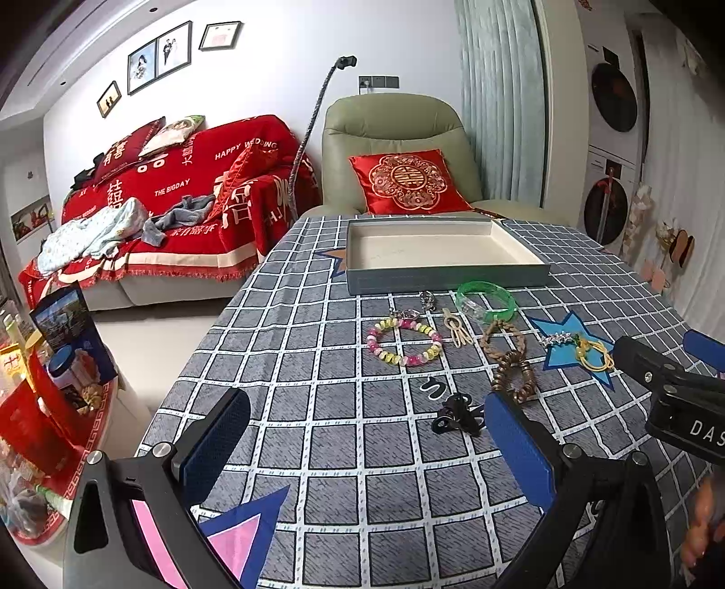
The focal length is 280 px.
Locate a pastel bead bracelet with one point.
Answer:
(404, 342)

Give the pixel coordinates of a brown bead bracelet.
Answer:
(513, 378)

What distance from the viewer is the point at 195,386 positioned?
0.228 meters

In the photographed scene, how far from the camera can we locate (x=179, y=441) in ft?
0.215

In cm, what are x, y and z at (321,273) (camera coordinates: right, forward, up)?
(-6.5, 40.4, 5.3)

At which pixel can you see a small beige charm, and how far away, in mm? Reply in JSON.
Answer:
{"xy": [456, 329], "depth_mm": 281}

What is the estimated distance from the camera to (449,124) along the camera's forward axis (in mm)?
1165

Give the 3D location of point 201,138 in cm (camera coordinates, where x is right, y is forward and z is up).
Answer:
(-102.1, 127.3, 106.2)

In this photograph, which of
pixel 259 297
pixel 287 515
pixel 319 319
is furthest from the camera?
pixel 259 297

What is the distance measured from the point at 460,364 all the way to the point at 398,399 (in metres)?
0.070

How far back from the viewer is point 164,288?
109.5 centimetres

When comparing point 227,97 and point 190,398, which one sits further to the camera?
point 227,97

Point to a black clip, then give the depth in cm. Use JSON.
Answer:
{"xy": [456, 419], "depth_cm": 17.7}

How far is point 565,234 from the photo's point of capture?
55.3cm

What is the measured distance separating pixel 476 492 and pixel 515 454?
0.100 m

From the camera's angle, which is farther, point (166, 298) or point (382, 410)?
point (166, 298)

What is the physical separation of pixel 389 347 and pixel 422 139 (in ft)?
4.201

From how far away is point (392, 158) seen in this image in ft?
3.457

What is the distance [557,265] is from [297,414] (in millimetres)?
472

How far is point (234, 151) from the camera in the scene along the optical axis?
4.320 feet

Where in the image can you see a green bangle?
[486, 302]

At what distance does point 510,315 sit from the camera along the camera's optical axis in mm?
291

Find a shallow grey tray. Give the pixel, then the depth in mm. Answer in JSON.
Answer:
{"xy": [447, 275], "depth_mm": 336}
